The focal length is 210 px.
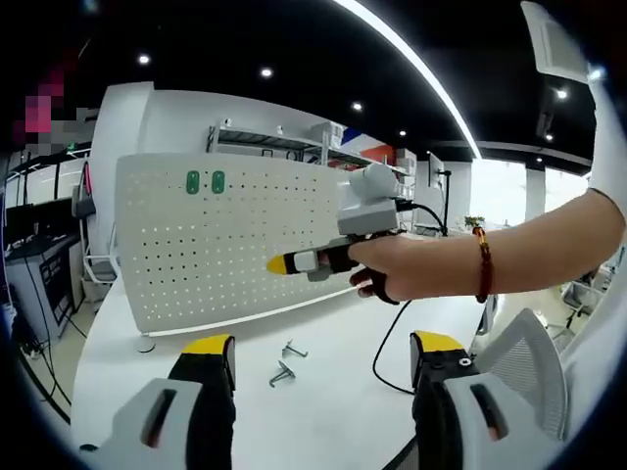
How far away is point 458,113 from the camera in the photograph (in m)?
2.166

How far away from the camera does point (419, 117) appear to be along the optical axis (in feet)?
11.179

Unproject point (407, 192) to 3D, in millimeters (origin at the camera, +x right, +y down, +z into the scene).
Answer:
(2054, -1094, 4440)

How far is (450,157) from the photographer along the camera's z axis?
465.4cm

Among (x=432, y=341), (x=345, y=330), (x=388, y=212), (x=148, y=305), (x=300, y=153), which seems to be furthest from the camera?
(x=300, y=153)

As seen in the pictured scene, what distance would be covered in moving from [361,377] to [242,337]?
0.255 meters

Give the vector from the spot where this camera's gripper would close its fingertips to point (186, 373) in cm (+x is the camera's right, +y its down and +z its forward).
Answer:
(-5.3, 0.5, -6.5)

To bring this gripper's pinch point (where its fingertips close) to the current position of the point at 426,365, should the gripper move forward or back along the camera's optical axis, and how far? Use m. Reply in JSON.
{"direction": "back", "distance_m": 0.056}

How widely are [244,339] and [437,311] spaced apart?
1.703 feet

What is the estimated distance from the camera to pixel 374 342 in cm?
39.7

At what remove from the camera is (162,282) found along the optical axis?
31.7cm

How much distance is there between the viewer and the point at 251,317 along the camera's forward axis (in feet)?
1.517

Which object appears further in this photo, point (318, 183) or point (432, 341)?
point (318, 183)

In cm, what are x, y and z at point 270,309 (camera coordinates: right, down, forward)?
(-12.0, 17.7, 48.9)

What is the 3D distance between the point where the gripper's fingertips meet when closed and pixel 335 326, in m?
0.370

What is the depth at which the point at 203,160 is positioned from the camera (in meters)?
0.328

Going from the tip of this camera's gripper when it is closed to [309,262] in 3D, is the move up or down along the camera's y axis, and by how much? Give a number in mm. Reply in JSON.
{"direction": "up", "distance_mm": 24}

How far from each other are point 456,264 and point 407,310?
1.457ft

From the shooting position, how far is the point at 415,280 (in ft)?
0.560

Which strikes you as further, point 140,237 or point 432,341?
point 140,237

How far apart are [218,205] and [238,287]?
183 millimetres

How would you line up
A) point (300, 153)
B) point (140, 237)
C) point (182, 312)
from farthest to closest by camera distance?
point (300, 153) → point (182, 312) → point (140, 237)

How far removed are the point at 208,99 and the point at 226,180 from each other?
9.289 feet

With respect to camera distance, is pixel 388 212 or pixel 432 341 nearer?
pixel 432 341

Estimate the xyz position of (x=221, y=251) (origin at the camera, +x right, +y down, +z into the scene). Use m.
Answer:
(-0.197, 0.024, 0.389)

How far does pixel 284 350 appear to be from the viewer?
349 millimetres

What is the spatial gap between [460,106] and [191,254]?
428.8 cm
